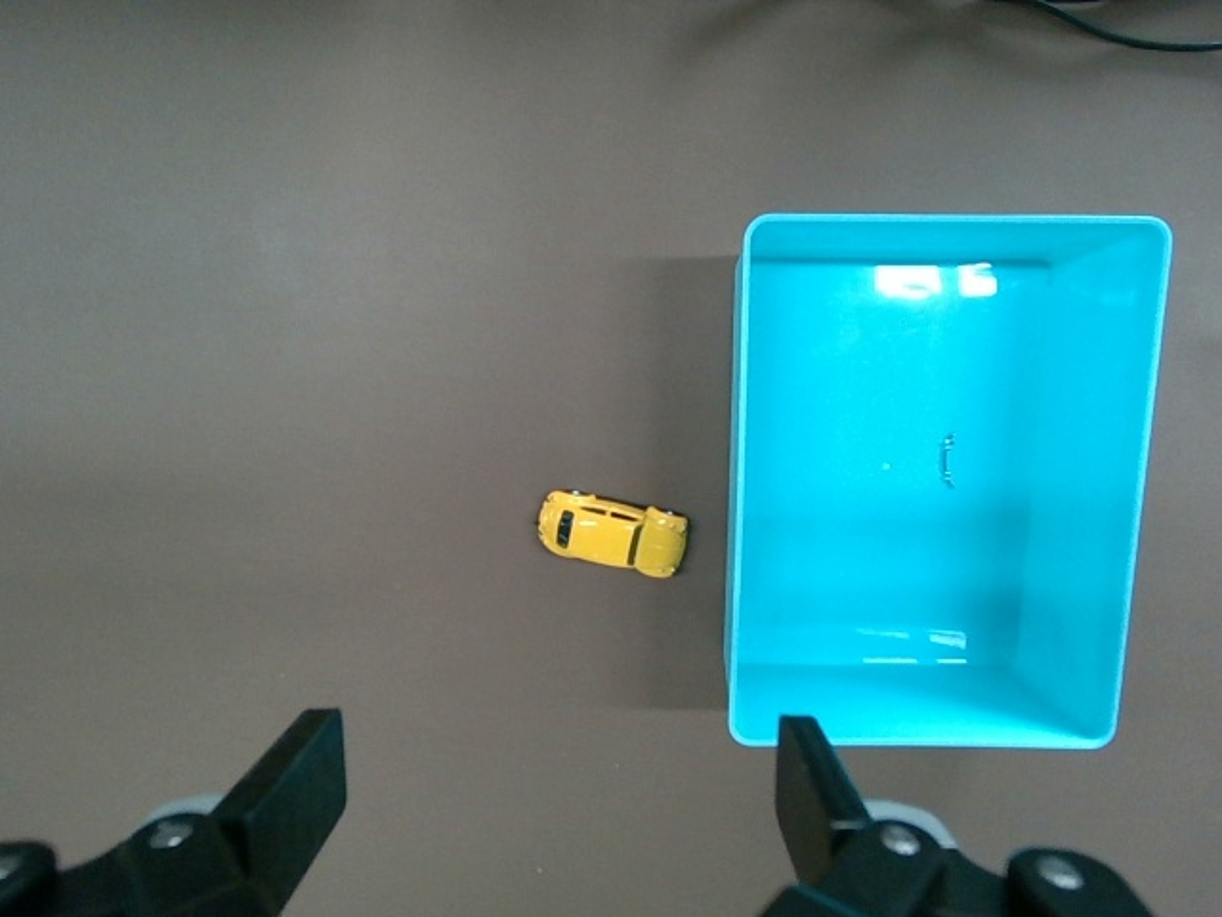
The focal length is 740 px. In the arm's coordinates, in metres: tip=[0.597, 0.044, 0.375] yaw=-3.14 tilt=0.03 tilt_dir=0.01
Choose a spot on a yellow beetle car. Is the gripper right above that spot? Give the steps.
Yellow beetle car: pixel (583, 526)
Spot straight below the gripper: (611, 483)
Gap right in the image ≈ -0.019 m
Gap up in the image ≈ -0.025 m
Image right, in the arm's axes = (cos(yaw), sin(yaw)) = (cos(-3.14), sin(-3.14)) = (-1.000, -0.002)
Image up, in the arm's axes = (-sin(yaw), cos(yaw)) = (0.002, -1.000)
Move = gap right × image right + gap up × image up = -0.019 × (-1.000, -0.002) + (-0.025) × (0.002, -1.000) = (0.019, 0.025) m
Goal = tip + move = (0.597, 0.044) + (0.019, 0.025) = (0.616, 0.069) m
Distance to move = √(0.019² + 0.025²) = 0.031 m
Lined up (within 0.02 m)? 0.031 ≥ 0.02, so no
